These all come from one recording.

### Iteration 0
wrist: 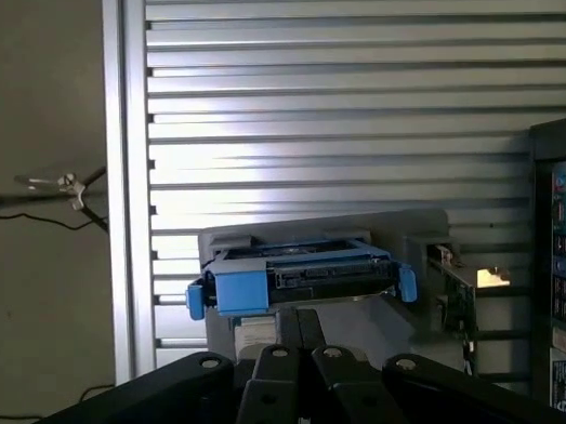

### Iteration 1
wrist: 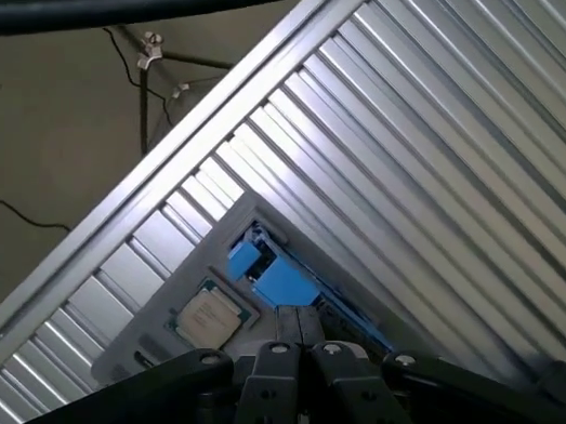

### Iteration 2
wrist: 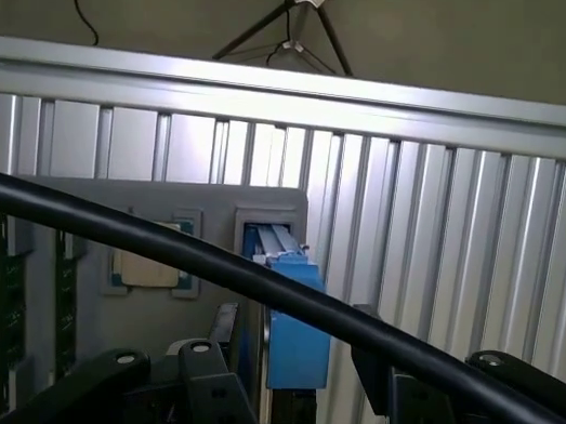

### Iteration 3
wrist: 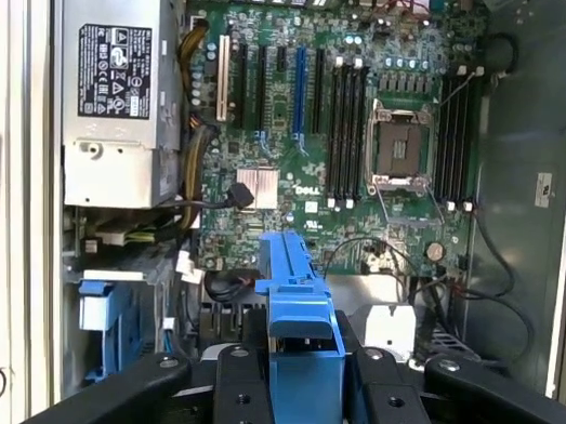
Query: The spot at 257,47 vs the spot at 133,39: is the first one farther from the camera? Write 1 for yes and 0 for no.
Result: 1
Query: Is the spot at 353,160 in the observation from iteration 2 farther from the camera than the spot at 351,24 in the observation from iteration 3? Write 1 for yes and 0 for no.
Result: 0
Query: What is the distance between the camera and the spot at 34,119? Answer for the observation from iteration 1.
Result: 1209 millimetres
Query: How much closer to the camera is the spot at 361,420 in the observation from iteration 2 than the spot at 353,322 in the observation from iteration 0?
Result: 58 millimetres
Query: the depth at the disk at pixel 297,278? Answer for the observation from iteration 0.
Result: 220 millimetres
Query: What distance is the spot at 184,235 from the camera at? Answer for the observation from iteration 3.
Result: 413 millimetres
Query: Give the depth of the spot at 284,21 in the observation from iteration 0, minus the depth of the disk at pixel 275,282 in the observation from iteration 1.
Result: 171 millimetres
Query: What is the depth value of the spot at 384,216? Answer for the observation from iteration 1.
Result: 360 millimetres
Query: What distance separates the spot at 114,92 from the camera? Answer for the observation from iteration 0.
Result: 363 millimetres
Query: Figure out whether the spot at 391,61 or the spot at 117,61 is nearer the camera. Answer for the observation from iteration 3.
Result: the spot at 117,61
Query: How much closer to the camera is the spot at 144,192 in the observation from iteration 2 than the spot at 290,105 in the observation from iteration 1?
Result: 73 millimetres
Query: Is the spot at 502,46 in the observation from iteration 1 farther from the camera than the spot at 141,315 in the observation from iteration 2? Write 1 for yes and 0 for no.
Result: 1
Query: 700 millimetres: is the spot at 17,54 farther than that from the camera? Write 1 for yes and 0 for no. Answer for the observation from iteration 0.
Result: 1
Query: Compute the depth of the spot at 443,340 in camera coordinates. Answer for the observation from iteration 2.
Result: 314 millimetres
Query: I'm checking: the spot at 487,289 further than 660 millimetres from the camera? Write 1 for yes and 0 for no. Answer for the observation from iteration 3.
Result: 0
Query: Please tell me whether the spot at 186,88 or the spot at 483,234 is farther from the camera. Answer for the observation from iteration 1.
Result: the spot at 186,88
